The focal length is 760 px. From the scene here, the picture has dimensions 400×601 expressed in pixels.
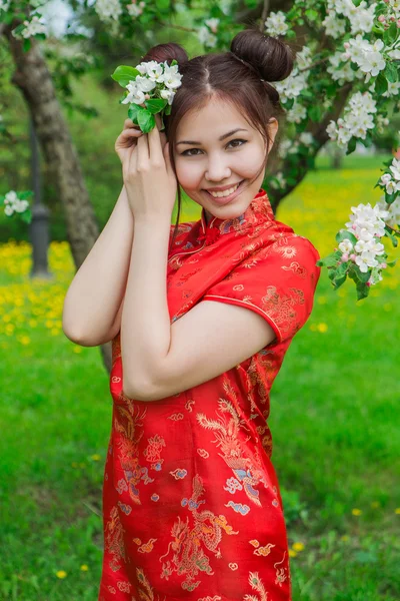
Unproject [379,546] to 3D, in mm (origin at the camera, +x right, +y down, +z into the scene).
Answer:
(755, 1033, 3215)

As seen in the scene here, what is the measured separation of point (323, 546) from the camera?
3.24m

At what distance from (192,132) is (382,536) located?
2367mm

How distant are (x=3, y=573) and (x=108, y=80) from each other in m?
13.0

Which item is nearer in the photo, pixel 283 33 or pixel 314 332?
pixel 283 33

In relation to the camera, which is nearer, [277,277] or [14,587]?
[277,277]

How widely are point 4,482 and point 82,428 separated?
2.40ft

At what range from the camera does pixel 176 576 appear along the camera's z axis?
1605 mm

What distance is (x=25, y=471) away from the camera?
3.92m

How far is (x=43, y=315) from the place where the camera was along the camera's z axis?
7195 millimetres

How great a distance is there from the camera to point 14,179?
11930 mm

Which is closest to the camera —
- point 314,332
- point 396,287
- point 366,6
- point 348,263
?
point 348,263

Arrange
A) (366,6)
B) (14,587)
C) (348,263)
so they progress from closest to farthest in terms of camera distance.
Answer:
(348,263) < (366,6) < (14,587)

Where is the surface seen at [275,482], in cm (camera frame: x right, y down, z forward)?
(17, 41, 171)

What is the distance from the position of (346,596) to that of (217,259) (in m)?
1.71

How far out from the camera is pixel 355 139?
215 centimetres

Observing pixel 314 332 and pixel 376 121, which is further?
pixel 314 332

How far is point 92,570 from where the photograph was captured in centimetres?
309

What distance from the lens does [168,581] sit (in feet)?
5.29

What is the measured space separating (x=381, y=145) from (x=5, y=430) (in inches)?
116

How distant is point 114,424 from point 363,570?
1734mm

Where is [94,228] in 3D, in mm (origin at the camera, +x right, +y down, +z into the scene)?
(-451, -306, 3270)

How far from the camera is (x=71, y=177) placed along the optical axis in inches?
128
